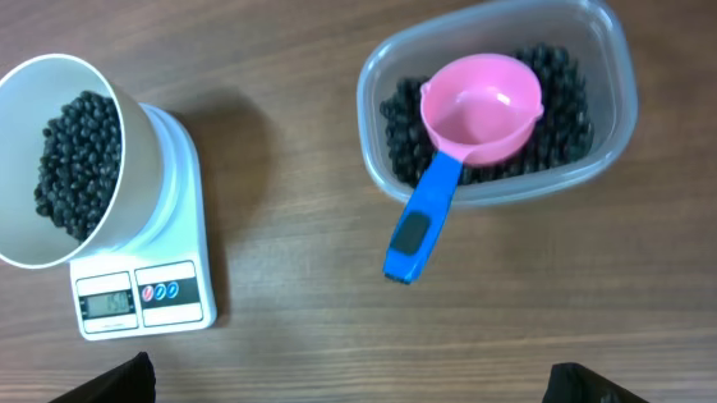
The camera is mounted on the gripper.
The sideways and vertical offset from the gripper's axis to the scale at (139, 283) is 20.2 centimeters left and 13.3 centimeters down.
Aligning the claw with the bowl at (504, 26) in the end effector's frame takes 9.3 centimeters right and 8.0 centimeters up.
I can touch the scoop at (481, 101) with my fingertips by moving 8.7 centimeters right, 3.2 centimeters up and 23.2 centimeters forward.
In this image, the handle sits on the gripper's right.
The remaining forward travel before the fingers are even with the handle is 15.0 centimeters.
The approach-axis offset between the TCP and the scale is 25.4 centimeters.
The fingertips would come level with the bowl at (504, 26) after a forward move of 22.2 centimeters.
